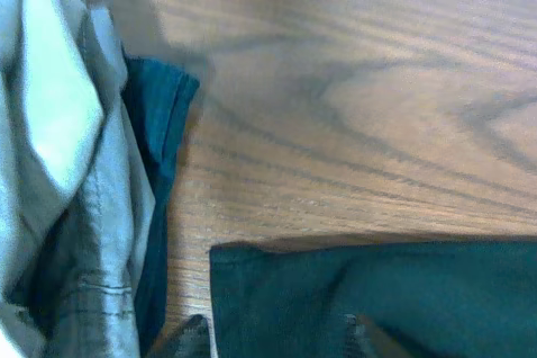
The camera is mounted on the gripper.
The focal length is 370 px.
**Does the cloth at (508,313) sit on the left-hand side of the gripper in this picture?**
no

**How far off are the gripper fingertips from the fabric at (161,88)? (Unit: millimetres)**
around 133 mm

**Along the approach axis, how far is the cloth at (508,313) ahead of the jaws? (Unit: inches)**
around 4.1 in

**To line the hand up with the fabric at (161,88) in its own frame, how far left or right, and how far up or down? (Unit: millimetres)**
56 mm to the left, 44 mm up

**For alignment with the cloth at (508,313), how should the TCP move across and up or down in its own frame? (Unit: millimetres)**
147 mm to the right, 91 mm down

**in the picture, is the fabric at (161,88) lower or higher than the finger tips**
higher

